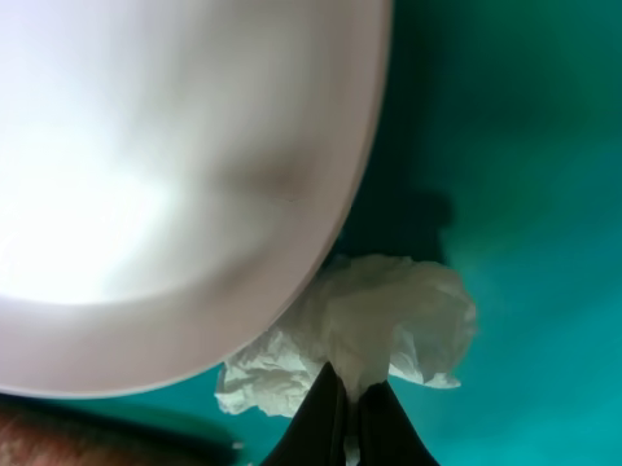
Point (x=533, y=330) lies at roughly 4 inches from the camera.
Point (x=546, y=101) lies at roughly 3 inches from the camera.
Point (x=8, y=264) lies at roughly 5 inches from the camera.
